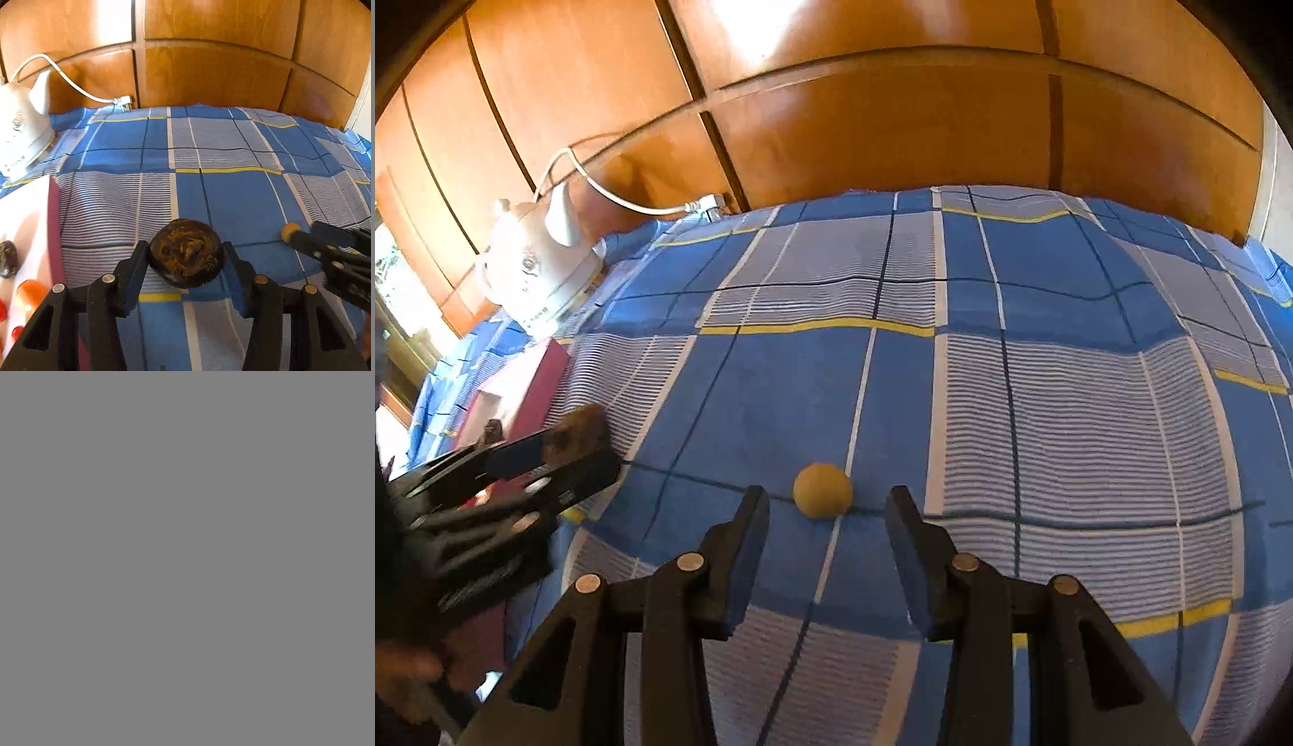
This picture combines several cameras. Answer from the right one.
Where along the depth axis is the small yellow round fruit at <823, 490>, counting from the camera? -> 5 inches
